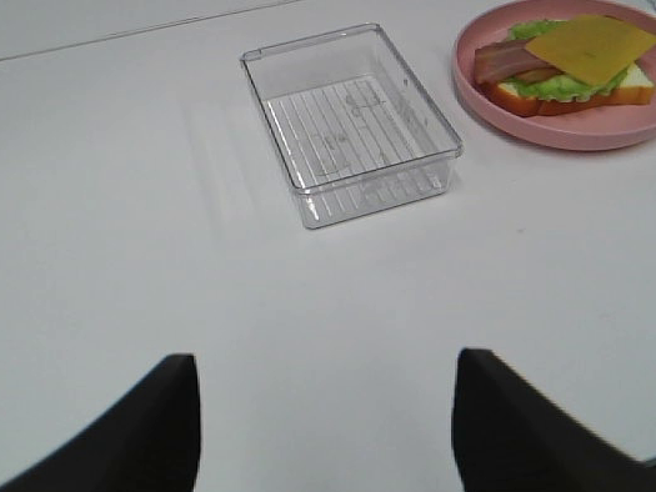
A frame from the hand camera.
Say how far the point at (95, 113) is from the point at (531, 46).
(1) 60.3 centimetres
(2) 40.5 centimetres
(2) 40.5 centimetres
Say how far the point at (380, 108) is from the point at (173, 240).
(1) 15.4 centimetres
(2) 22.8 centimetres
(2) 22.8 centimetres
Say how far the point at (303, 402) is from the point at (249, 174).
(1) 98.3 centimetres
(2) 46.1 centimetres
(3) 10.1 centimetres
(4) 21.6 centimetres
(4) 21.6 centimetres
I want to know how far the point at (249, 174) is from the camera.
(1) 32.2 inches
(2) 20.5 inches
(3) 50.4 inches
(2) 20.5 inches
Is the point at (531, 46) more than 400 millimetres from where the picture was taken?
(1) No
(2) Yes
(2) Yes
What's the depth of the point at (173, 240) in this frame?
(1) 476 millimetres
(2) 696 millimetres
(1) 476 millimetres
